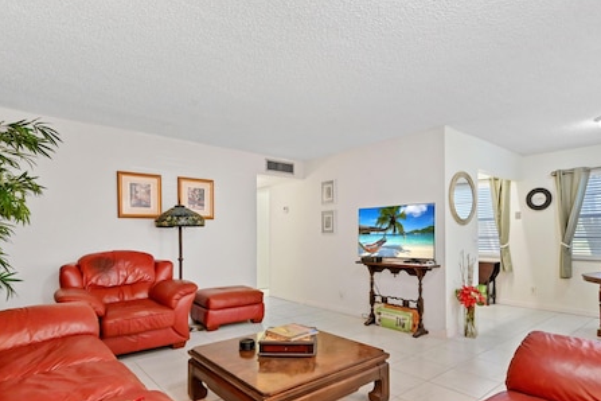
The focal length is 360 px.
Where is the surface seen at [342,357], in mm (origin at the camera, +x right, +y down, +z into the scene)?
(268, 1003, 2202)

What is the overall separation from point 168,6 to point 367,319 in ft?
12.8

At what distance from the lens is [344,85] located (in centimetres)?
306

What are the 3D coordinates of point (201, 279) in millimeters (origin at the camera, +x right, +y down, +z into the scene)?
(-1353, 1092, 4909)

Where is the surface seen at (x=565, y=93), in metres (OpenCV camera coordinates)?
(2.34, -0.93, 3.13)

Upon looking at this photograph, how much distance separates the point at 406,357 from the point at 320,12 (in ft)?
9.55

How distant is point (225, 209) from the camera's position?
17.1ft

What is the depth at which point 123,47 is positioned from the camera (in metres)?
2.52

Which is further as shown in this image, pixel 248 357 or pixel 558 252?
pixel 558 252

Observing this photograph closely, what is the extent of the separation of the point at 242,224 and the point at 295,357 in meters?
3.30

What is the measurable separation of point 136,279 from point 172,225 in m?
0.73

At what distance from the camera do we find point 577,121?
12.7 ft

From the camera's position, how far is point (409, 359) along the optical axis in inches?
125

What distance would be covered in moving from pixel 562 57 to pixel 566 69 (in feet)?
0.80

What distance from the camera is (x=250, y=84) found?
3066 mm

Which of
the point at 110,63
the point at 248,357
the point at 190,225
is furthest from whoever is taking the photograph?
the point at 190,225

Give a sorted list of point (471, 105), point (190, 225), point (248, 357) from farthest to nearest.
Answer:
point (190, 225), point (471, 105), point (248, 357)

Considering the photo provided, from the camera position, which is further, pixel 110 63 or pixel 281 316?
pixel 281 316

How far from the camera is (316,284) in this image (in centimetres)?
564

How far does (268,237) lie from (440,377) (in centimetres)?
525

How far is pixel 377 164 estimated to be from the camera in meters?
4.86

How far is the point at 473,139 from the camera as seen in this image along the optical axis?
4.54m
